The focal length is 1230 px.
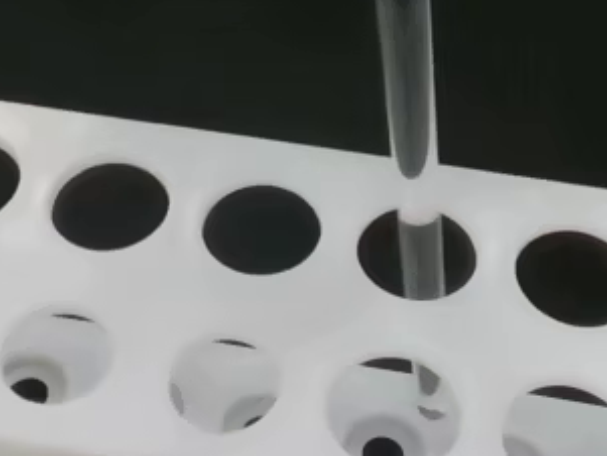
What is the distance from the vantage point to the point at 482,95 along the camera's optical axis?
0.360 m

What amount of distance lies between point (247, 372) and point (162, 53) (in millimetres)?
113

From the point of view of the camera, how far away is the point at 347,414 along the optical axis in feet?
0.971

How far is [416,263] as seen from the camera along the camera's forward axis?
0.221 meters

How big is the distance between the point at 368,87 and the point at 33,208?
0.512 feet

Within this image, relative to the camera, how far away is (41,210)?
8.88 inches

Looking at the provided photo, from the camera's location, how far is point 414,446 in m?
0.294

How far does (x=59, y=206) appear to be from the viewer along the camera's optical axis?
0.763 feet

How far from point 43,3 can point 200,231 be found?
0.179m

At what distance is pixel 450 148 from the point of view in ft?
1.140

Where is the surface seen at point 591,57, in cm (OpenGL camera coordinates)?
(8.7, 5.2, -37.1)

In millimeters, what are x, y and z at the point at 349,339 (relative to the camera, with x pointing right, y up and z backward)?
(8, -19, -210)

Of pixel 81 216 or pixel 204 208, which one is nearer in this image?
pixel 204 208

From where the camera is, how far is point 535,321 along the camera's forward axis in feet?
0.700

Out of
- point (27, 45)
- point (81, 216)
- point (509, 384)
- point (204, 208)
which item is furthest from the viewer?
point (27, 45)

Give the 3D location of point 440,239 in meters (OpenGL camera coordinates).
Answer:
(0.025, -0.002, -0.225)

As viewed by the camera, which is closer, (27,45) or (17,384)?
(17,384)

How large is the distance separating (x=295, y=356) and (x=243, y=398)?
93 millimetres

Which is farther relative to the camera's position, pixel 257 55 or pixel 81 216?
pixel 257 55

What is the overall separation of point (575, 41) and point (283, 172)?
174 mm

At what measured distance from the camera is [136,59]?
364 millimetres

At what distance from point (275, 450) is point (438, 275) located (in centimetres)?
4.6

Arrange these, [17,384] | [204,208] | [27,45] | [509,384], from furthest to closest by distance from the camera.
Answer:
[27,45], [17,384], [204,208], [509,384]
